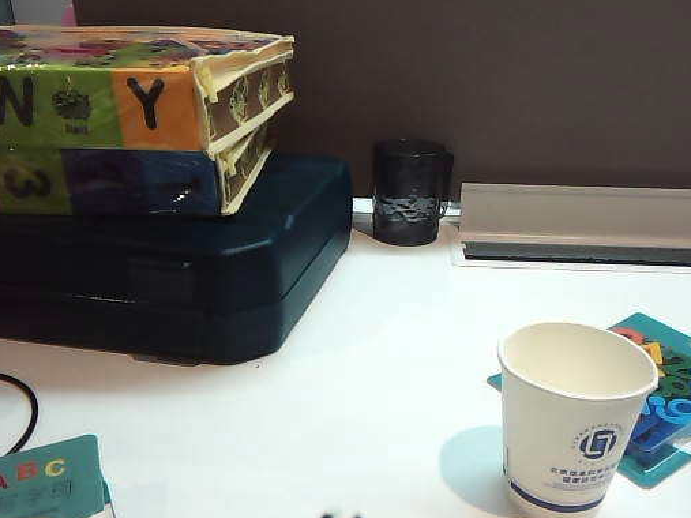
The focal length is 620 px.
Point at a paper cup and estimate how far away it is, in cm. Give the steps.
Location: (574, 420)
Endpoints: (502, 425), (638, 419)
Size in pixels = √((638 − 502)² + (425 − 419)²) = 136 px
Real size ≈ 6.4 cm
Distance = focal length × real size ÷ size in pixels = 620 × 6.4 ÷ 136 = 29.2 cm
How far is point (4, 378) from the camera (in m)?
0.417
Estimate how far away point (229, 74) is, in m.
0.441
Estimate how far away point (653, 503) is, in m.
0.334
